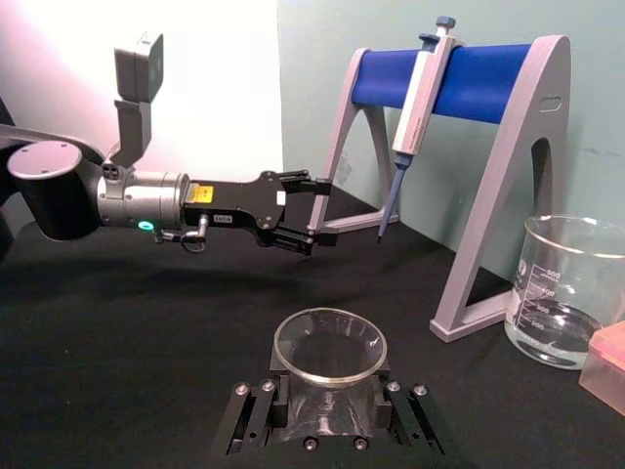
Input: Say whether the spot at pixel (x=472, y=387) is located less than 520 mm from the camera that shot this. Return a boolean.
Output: True
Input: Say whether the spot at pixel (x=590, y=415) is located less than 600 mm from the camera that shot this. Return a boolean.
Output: True
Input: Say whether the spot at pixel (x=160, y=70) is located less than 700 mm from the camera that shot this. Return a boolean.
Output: True
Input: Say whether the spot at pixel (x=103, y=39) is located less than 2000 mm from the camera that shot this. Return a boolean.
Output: True
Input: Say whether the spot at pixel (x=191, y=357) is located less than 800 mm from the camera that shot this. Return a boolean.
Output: True
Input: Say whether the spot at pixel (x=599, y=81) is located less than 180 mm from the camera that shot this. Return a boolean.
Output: False
